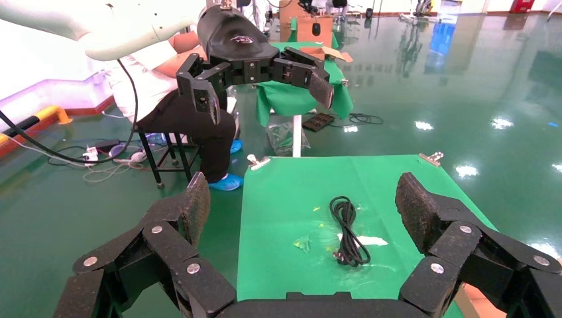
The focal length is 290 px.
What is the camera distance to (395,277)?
55.4 cm

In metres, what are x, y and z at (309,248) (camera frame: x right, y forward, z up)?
(0.055, 0.611, -0.183)

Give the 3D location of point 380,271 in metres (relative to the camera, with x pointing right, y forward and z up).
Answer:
(0.191, 0.563, -0.215)

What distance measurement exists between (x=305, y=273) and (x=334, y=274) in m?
0.06

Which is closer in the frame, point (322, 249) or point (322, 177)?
point (322, 249)

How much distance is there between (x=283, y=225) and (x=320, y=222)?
0.279ft

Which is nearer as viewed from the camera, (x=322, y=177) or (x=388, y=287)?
(x=388, y=287)

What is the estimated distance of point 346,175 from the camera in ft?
2.69

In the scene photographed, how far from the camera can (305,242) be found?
24.56 inches

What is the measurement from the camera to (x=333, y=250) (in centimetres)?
60.6

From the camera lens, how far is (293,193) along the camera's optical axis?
2.489ft

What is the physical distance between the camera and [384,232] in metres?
0.65

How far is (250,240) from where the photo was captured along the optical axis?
62.9 centimetres

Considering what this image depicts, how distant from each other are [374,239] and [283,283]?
224 mm

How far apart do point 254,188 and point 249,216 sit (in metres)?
0.10

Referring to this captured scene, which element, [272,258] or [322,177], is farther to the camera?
[322,177]

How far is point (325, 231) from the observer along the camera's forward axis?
64.9 cm

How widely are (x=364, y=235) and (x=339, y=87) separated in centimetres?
125.5

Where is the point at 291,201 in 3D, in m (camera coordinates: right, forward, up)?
(0.021, 0.733, -0.098)

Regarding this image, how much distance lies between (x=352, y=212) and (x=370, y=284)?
0.614 feet

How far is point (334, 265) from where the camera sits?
1.887ft
